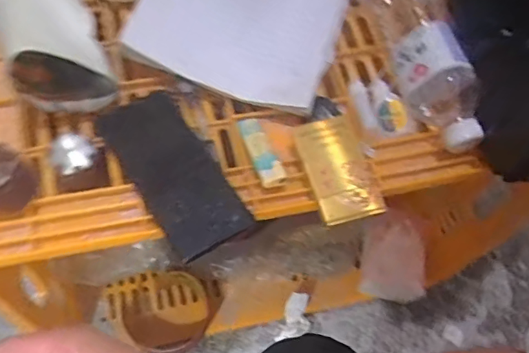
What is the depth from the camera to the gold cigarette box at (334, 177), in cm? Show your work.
Edge pixels: (320, 120), (357, 220)
Actual span parallel to the image plane ≈ 9.8 cm
Span in the image = sqrt((357 - 320)^2 + (220 - 120)^2) = 107 px
Focal length ≈ 510 px
Depth = focal length * actual span / span in the image = 510 * 9.8 / 107 = 46.7 cm
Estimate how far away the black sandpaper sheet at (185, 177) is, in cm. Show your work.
Edge pixels: (129, 102), (219, 246)
Actual span parallel to the image plane ≈ 15.5 cm
Span in the image = sqrt((219 - 129)^2 + (246 - 102)^2) = 170 px
Depth = focal length * actual span / span in the image = 510 * 15.5 / 170 = 46.5 cm
